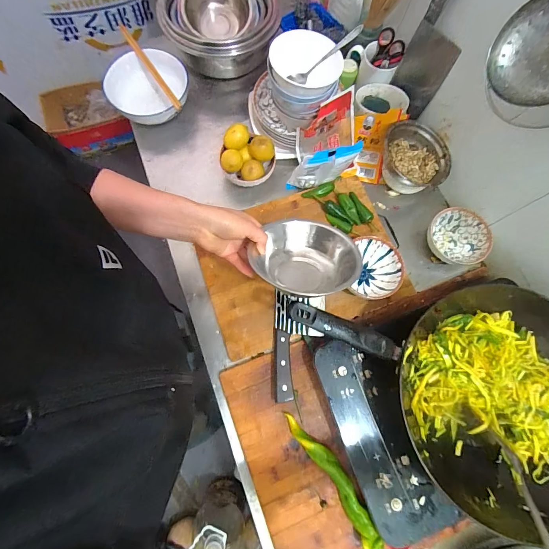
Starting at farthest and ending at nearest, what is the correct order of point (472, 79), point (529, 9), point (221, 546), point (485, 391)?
point (221, 546)
point (472, 79)
point (485, 391)
point (529, 9)

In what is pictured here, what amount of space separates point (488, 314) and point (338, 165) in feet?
1.184

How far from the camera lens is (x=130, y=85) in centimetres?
66.1

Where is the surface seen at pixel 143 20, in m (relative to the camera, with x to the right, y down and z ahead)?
(-0.532, -1.032, 1.200)

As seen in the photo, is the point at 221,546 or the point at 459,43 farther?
the point at 221,546

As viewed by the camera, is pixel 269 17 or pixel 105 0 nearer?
pixel 269 17

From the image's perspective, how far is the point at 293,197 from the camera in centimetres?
65.2

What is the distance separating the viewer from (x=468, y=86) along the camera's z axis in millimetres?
549

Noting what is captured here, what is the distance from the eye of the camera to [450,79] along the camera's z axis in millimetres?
572

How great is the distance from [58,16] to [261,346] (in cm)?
144.8

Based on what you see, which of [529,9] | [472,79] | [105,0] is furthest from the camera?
[105,0]

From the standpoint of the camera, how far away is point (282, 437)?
54.4 centimetres

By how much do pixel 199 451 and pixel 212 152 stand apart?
1187 millimetres

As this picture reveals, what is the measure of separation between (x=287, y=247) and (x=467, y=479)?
0.422 meters

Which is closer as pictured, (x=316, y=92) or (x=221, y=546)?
(x=316, y=92)

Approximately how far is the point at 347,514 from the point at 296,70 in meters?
0.746

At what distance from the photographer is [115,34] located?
122.2 centimetres

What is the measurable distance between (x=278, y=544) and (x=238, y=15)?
103.4 centimetres

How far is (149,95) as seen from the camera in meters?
0.677

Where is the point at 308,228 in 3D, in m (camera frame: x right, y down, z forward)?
(0.052, -0.072, 0.475)

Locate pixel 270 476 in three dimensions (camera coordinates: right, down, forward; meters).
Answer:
(-0.007, 0.330, 0.529)

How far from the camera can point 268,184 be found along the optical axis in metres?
0.727

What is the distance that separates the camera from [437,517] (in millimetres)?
484
